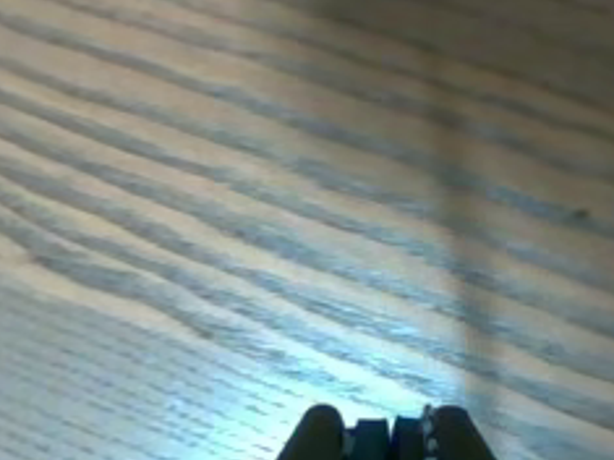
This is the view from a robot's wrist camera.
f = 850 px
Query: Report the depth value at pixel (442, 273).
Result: It's roughly 0.196 meters from the lens.
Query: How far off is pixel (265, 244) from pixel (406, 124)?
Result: Estimated: 0.043 meters.
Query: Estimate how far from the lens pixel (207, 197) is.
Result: I'd say 0.202 meters.
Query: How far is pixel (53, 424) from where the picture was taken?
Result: Maybe 0.212 meters.
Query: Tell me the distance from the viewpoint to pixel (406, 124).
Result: Its depth is about 0.194 meters.
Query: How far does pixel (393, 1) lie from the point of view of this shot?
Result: It's about 0.192 meters away.
